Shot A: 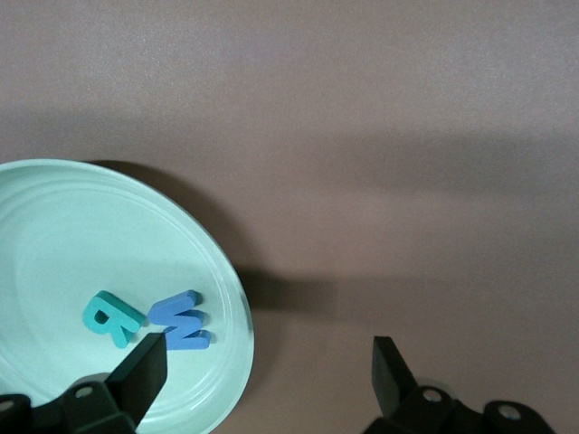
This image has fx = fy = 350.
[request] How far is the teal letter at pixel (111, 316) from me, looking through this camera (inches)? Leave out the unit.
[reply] 8
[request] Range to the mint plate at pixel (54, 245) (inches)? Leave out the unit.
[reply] 8
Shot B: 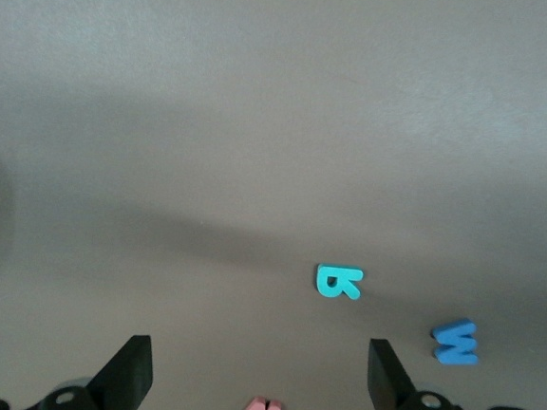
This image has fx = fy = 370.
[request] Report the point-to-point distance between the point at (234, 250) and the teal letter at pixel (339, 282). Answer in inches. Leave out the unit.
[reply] 3
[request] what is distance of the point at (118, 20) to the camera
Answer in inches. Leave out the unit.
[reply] 10
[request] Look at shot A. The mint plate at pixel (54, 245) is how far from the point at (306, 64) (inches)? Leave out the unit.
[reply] 7
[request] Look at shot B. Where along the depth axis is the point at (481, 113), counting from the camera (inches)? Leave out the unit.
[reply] 10
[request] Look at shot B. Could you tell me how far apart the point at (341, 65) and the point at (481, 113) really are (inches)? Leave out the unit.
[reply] 4
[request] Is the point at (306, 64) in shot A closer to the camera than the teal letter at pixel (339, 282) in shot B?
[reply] yes
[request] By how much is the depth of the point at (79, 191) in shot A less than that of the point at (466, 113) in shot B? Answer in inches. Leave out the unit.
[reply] 2
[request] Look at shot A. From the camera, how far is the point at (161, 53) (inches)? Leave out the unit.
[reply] 7
